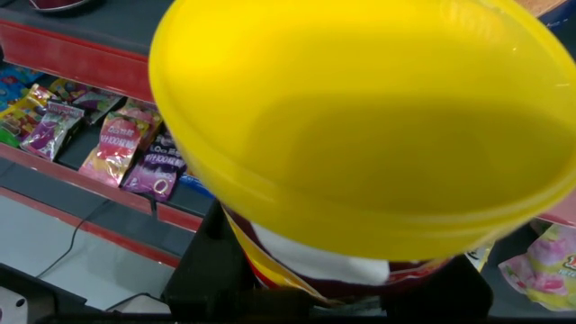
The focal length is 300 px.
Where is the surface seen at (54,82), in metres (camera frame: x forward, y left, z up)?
(0.810, 0.626, 0.225)

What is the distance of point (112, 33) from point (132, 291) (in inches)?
39.21

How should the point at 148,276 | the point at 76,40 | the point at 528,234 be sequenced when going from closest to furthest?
the point at 76,40
the point at 528,234
the point at 148,276

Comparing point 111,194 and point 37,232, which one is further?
point 37,232

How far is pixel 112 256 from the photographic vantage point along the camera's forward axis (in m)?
1.07

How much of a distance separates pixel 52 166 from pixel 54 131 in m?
0.08

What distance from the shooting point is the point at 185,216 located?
62.0 cm

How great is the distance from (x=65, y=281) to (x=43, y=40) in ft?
3.51

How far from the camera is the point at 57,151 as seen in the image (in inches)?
27.28

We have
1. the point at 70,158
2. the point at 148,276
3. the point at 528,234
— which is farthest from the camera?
the point at 148,276

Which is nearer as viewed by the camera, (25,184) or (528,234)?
(528,234)

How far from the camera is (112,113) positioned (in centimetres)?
71.9

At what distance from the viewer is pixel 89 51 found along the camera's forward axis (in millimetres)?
260

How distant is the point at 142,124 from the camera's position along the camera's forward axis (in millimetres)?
697

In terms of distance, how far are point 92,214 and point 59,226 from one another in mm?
213

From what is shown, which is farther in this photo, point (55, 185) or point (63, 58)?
point (55, 185)

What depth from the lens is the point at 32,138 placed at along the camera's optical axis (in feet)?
2.32

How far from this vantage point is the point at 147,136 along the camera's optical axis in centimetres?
69.5

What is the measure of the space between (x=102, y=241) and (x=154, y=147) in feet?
2.07

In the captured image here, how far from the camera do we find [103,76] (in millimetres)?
266

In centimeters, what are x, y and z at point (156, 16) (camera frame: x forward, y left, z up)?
(28.1, 12.2, 14.1)

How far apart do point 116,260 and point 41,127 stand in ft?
1.82

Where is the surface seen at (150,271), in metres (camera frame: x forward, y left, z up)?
(1.040, 0.466, -0.374)
